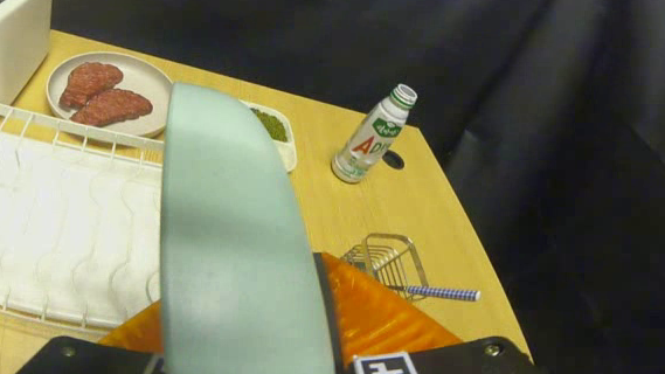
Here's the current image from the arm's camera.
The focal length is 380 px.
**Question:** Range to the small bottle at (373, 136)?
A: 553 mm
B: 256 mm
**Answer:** A

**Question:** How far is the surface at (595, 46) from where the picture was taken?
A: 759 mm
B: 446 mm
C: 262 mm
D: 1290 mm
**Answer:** A

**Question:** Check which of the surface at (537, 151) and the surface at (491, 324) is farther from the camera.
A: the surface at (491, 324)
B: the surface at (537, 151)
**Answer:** B

